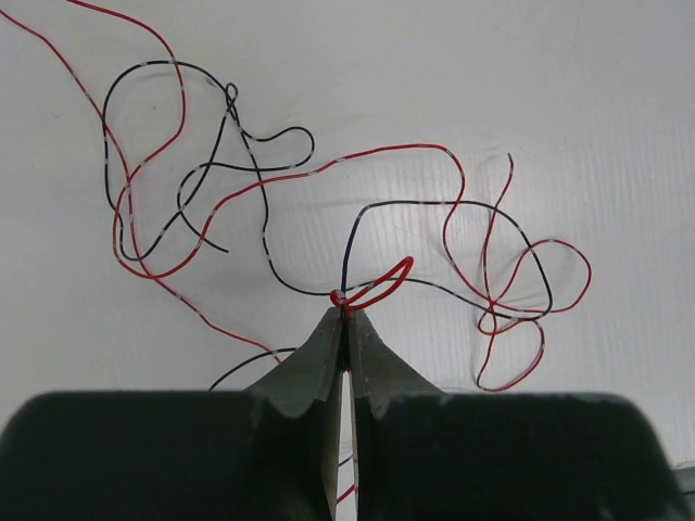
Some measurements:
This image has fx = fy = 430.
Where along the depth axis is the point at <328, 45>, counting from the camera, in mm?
228
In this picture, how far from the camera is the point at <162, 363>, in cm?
25.1
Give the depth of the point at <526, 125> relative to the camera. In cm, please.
23.5
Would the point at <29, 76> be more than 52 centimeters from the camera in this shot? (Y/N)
N
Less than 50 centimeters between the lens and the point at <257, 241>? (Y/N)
Y
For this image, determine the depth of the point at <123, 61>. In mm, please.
226
